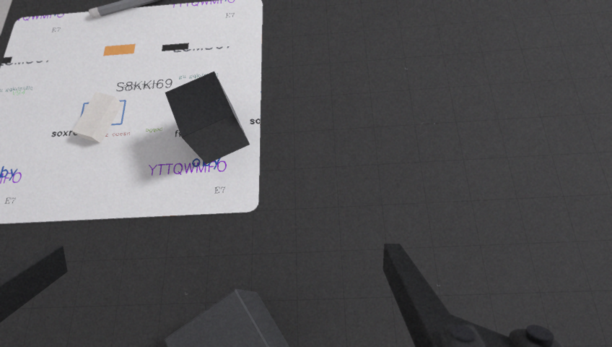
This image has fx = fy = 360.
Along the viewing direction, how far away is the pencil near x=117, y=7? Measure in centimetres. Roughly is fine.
41
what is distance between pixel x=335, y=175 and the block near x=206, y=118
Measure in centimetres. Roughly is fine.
12
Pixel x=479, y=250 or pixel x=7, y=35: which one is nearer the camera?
pixel x=479, y=250
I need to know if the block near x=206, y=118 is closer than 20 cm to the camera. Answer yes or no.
no
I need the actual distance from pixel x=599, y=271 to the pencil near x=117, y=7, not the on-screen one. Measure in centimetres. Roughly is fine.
54
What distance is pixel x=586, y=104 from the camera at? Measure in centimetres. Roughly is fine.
33
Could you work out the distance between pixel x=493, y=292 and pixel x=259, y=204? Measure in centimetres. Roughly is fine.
21
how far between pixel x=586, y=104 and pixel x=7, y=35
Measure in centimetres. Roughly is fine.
62
